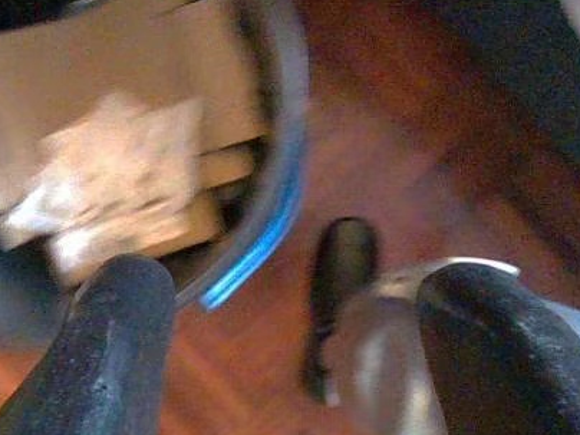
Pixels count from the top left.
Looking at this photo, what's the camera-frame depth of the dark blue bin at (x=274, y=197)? 32.4 cm.
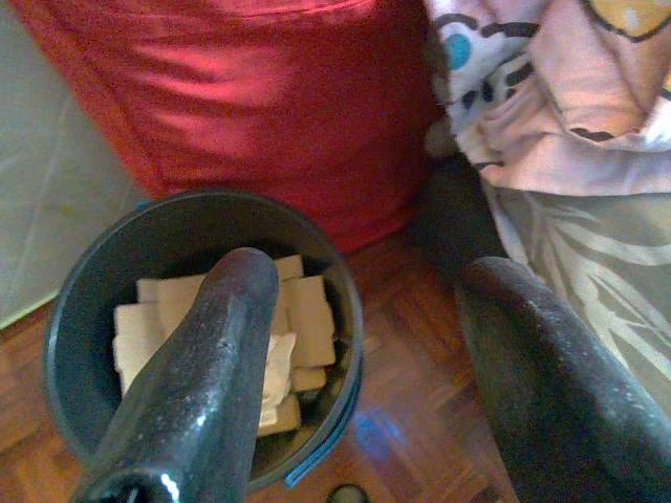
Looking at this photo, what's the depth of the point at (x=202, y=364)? 6.1 cm.
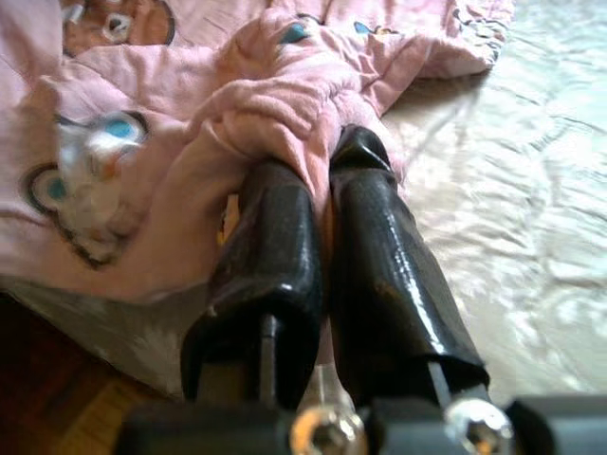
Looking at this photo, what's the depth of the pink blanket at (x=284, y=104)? 8.4 cm.
